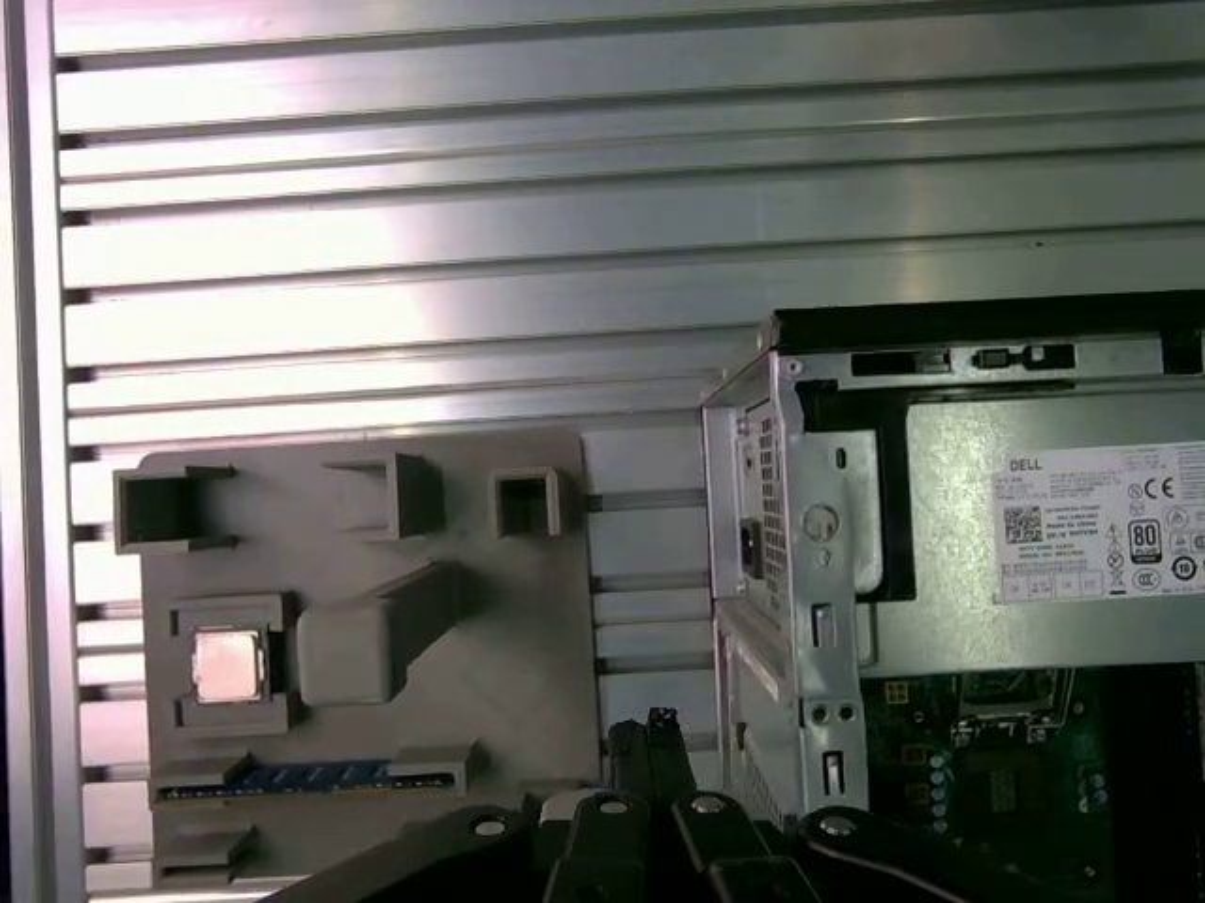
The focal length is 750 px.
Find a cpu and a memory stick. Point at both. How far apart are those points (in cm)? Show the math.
Cpu: pixel (230, 665), depth ~ 34.7 cm
Memory stick: pixel (311, 776), depth ~ 34.4 cm
Difference across the image ~ 6.4 cm
Depth difference = 34.7 - 34.4 = 0.3 cm
Total distance = sqrt(difference across the image**2 + depth difference**2) = sqrt(6.4**2 + 0.3**2) = 6.4 cm
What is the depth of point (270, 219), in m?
0.375
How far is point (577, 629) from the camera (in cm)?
36.1
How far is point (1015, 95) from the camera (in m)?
0.373
